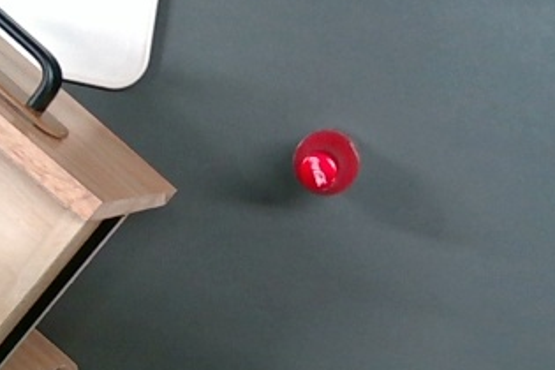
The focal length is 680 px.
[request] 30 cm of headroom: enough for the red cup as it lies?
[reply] Yes
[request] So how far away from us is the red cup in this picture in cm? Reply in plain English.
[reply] The camera is 46.4 cm from the red cup.
